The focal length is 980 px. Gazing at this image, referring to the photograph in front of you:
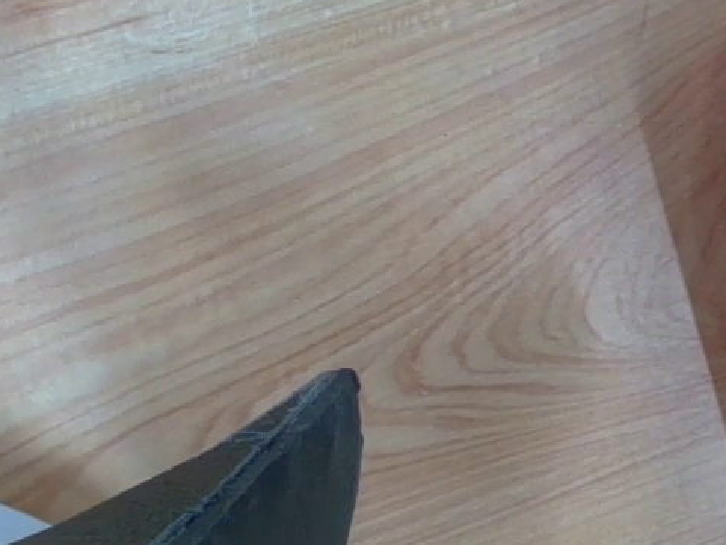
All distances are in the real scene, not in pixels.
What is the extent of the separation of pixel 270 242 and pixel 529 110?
0.052 metres

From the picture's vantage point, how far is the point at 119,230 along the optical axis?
18.1 cm

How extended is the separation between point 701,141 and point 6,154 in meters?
0.123

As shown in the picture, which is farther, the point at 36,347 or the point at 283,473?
the point at 36,347

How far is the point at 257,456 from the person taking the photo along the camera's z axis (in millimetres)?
110

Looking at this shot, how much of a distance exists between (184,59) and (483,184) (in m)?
0.056

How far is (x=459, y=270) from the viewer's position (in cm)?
18.3

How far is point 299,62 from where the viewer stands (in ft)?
0.579

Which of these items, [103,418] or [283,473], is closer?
[283,473]

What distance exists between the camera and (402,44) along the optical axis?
176 mm

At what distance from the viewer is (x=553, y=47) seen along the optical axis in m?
0.177

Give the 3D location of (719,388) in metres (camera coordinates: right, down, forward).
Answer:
(0.072, 0.024, 0.188)

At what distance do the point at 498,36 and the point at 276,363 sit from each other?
7.2cm

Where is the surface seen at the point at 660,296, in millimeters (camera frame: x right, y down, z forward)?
(58, 5, 185)

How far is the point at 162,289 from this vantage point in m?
0.183

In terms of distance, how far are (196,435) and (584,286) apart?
77mm

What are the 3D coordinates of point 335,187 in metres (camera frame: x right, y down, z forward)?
(-0.004, -0.015, 0.181)

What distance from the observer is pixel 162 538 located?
0.088m

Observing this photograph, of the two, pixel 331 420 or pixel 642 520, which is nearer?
pixel 331 420

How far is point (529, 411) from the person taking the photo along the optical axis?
18.8 centimetres
